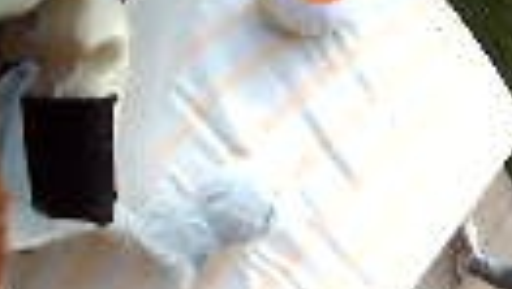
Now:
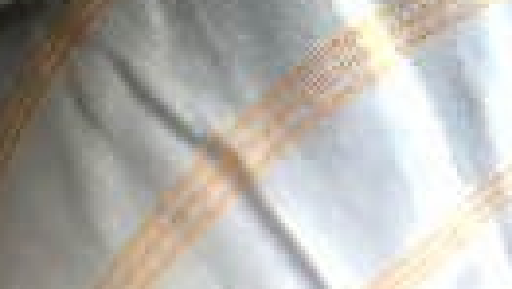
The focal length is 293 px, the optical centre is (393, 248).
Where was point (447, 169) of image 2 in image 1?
[334, 259]
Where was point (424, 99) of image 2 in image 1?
[324, 245]
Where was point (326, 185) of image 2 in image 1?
[305, 269]
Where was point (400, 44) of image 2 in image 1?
[315, 235]
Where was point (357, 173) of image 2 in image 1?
[312, 265]
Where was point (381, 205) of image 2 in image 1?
[319, 272]
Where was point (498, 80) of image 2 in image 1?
[342, 234]
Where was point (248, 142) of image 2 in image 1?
[287, 263]
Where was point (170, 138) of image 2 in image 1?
[269, 265]
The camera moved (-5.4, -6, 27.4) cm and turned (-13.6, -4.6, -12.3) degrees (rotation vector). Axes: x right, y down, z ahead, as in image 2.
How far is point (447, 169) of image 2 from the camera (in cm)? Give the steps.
Match in image 1: (334, 259)
Lens distortion: small
With the camera's turn undone = (334, 259) rotated by (13.6, 4.6, 12.3) degrees = (363, 179)
Disparity in x = 363 - 447 = -84 px
Pixels from centre = 363 - 393 = -30 px
Depth = (focal length * move right - pixels from centre * move ahead) / disparity = (293 * (-5.4) - (-30) * 27.4) / (-84) = (-1582.2 - (-822)) / (-84) = -760.2 / (-84) = 9.1 cm
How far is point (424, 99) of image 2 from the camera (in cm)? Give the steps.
Match in image 1: (324, 245)
Lens distortion: too large to triangulate
Depth by eye: about 7.9 cm
